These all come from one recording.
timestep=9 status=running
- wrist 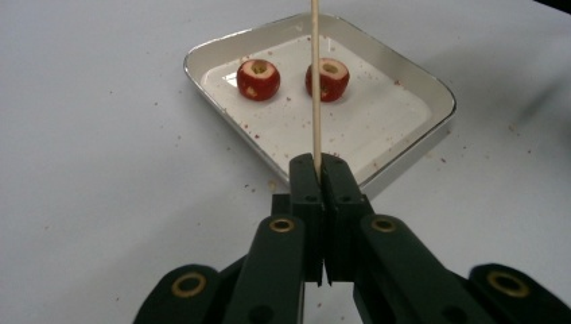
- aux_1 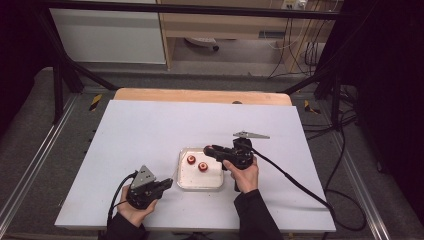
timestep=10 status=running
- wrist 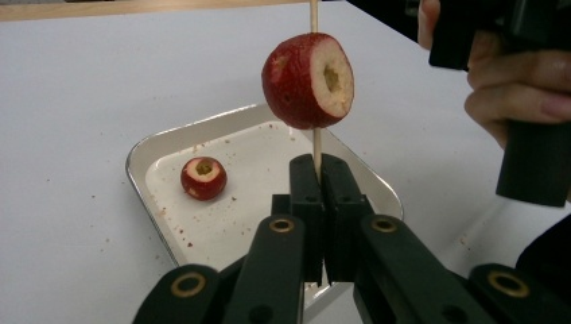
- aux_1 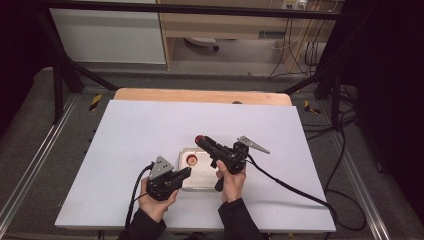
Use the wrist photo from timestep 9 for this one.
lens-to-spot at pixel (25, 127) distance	0.168 metres
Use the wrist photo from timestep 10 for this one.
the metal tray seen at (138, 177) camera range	0.189 metres
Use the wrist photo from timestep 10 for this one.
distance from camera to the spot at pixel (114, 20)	0.344 metres
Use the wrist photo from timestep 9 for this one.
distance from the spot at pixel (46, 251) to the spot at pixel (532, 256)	0.240 metres
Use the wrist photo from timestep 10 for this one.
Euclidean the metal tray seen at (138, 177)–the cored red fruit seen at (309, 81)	0.158 metres
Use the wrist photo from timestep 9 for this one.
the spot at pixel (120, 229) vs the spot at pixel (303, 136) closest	The spot at pixel (120, 229)
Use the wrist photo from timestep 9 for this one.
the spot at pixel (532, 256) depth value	0.155 metres
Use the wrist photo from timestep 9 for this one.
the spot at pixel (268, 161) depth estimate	0.151 metres
